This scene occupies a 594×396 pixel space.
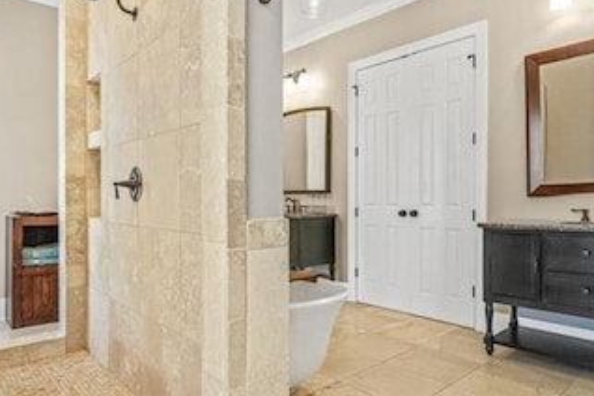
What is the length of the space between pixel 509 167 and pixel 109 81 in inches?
105

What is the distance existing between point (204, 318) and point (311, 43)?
3808mm

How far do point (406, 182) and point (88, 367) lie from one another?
8.91 feet

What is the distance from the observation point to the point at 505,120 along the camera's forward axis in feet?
10.5

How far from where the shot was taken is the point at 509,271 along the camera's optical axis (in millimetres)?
2759

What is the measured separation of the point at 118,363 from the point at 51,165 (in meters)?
2.20

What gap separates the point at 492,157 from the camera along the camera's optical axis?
3273 millimetres

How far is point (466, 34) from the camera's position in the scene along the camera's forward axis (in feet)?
11.1

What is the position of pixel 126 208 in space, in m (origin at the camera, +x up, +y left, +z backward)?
(-0.05, 0.82, -2.06)

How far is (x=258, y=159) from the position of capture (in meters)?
1.41

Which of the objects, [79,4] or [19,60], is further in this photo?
[19,60]

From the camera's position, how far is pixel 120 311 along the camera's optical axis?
212cm

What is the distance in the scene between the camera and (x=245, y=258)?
1357 mm

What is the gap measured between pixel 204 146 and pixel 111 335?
135 centimetres

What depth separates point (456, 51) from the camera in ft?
11.3

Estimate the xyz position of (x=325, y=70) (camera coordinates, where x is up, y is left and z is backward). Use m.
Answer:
(1.29, -0.28, -4.48)

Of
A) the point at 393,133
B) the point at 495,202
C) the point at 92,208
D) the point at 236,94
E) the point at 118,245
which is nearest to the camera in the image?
the point at 236,94

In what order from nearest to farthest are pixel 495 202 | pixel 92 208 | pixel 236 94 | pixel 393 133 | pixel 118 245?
1. pixel 236 94
2. pixel 118 245
3. pixel 92 208
4. pixel 495 202
5. pixel 393 133

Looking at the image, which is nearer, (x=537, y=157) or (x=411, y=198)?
(x=537, y=157)

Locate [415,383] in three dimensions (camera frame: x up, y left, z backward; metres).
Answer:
(-1.00, -0.63, -2.40)

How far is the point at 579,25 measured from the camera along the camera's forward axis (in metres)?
2.89

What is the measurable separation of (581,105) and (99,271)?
3.10 meters

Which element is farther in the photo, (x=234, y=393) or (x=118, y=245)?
(x=118, y=245)
